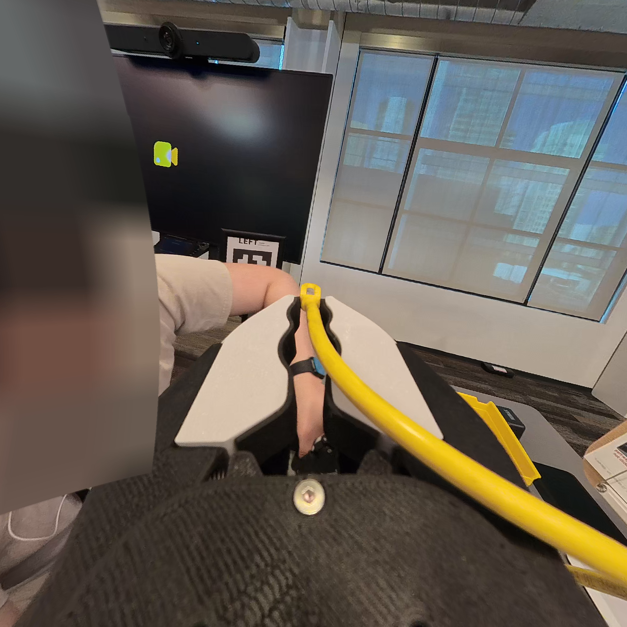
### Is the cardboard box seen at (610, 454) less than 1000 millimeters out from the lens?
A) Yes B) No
A) Yes

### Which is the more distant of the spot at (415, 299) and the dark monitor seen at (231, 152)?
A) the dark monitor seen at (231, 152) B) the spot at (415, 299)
B) the spot at (415, 299)

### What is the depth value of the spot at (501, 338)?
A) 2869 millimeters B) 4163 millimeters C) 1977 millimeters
A) 2869 millimeters

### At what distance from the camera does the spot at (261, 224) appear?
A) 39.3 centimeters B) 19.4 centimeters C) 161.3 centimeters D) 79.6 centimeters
C) 161.3 centimeters

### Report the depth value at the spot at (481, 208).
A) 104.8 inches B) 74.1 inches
A) 104.8 inches

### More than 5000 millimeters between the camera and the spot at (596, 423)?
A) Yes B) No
B) No

